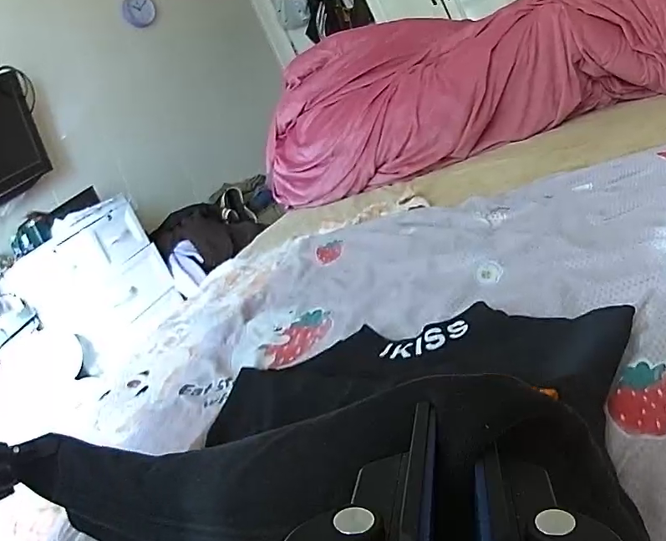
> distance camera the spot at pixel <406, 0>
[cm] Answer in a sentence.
Along the camera's viewing axis, the spot at pixel <406, 0> is 251.1 centimetres out.
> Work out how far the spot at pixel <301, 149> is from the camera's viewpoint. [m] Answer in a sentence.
The spot at pixel <301, 149> appears at a camera distance of 1.530 metres.
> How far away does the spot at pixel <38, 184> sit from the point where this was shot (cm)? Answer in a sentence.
The spot at pixel <38, 184> lies at roughly 189.0 centimetres from the camera.
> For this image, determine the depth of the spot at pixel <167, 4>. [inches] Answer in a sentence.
From the lens, the spot at pixel <167, 4> is about 107.5 inches away.
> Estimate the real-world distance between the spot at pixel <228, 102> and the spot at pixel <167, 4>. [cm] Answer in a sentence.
distance from the spot at pixel <228, 102> to the spot at pixel <167, 4> is roughly 76.0 centimetres
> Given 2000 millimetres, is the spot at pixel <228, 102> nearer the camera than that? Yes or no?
No.
